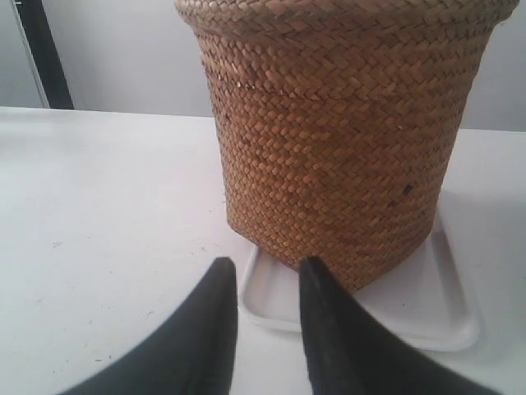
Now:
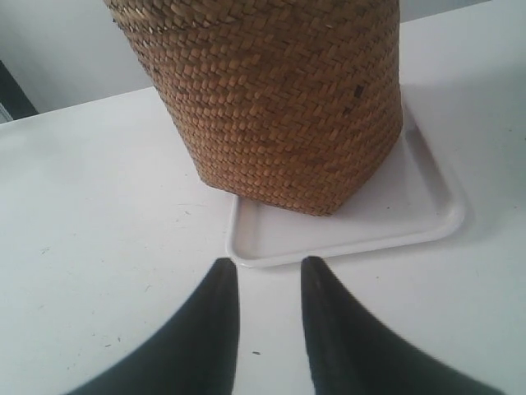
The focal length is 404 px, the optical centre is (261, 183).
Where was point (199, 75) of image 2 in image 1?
[268, 133]
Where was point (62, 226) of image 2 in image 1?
[80, 226]
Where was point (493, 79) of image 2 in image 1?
[525, 208]
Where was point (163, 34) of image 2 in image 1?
[249, 91]
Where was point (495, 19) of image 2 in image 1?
out of view
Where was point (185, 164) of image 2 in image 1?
[213, 200]
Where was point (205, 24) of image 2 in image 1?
[291, 95]
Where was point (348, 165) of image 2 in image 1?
[377, 253]
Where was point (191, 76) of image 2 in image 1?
[259, 132]
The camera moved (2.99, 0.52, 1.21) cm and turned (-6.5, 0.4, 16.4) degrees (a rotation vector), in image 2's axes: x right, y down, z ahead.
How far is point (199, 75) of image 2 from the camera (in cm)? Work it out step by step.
Same point in image 1: (268, 133)
Lens distortion: small
Corrected for the turn = (268, 133) rotated by (6.5, -0.4, -16.4) degrees = (244, 87)
Disparity in x = 244 − 199 = 45 px
Pixels from centre = 244 − 261 = -17 px
Depth = (focal length × move right − pixels from centre × move ahead) ÷ disparity = (404 × 2.99 − (-17) × 1.21) ÷ 45 = (1207.96 − (-20.57)) ÷ 45 = 1228.53 ÷ 45 = 27.3 cm
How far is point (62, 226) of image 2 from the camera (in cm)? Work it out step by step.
Same point in image 1: (80, 226)
Lens distortion: small
Corrected for the turn = (80, 226) rotated by (6.5, -0.4, -16.4) degrees = (92, 230)
Disparity in x = 92 − 62 = 30 px
Pixels from centre = 92 − 261 = -169 px
Depth = (focal length × move right − pixels from centre × move ahead) ÷ disparity = (404 × 2.99 − (-169) × 1.21) ÷ 30 = (1207.96 − (-204.49)) ÷ 30 = 1412.45 ÷ 30 = 47.1 cm
